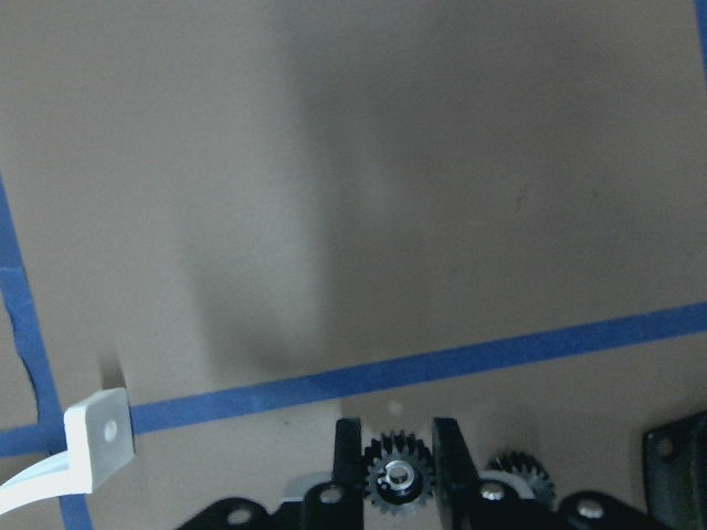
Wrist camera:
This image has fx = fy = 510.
distance from point (x=514, y=313) to point (x=218, y=414) (metres)	0.107
viewer distance to point (x=218, y=414) (metres)	0.176
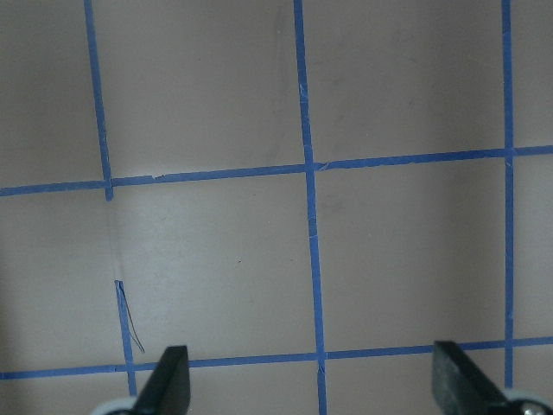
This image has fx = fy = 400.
distance from point (x=22, y=57) to point (x=219, y=334) (metres)	0.412
viewer distance to point (x=341, y=56) (metres)	0.468
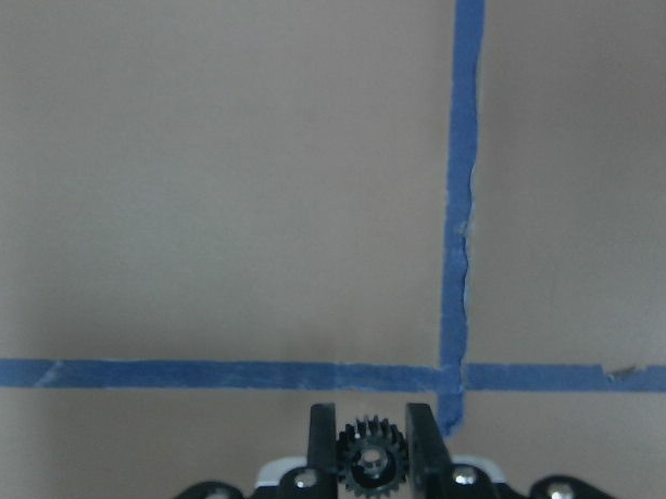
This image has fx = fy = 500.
distance from point (x=281, y=347) to point (x=485, y=156) (metres)	0.096
viewer distance to point (x=485, y=156) (metres)	0.173
